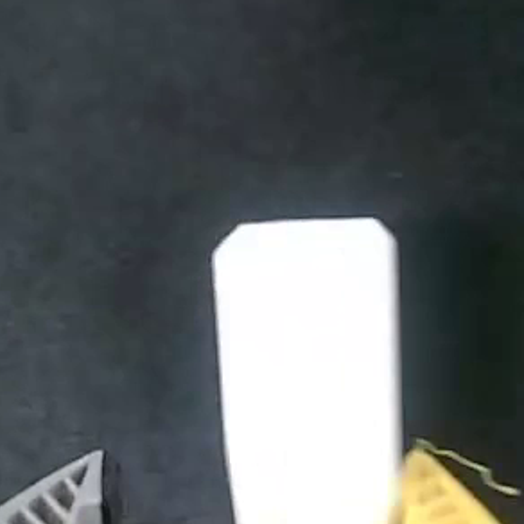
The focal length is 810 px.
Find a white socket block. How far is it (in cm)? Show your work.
Position in the image: (305, 286)
Edges: (225, 427), (401, 422)
Span in pixels = sqrt((401 - 225)**2 + (427 - 422)**2) = 176 px
Actual span ~ 2.3 cm
Distance = focal length * actual span / span in pixels = 810 * 2.3 / 176 = 10.6 cm
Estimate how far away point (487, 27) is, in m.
0.124
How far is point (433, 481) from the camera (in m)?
0.111
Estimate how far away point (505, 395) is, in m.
0.128
